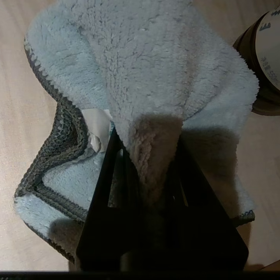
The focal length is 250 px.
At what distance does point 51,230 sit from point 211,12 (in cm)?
20.4

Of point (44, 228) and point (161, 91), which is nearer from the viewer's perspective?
point (161, 91)

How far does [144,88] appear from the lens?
104 millimetres

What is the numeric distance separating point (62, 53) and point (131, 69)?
4.0 centimetres

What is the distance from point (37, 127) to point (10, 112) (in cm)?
2.1

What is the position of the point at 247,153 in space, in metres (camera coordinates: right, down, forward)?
(0.084, 0.011, 0.201)

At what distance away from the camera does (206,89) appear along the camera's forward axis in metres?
0.125

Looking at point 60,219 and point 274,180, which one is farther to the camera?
point 274,180

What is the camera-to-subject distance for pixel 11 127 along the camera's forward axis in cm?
16.5

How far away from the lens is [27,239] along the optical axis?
0.514 ft

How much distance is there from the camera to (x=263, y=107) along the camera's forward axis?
18.5 cm

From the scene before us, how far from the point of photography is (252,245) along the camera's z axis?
0.627 feet

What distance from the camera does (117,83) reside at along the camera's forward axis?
0.108 m

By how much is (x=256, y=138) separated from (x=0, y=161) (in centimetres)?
19.0

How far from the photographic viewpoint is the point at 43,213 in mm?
129

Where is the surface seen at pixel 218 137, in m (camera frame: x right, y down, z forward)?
(0.041, -0.001, 0.134)

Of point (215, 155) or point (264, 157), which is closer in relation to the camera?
point (215, 155)
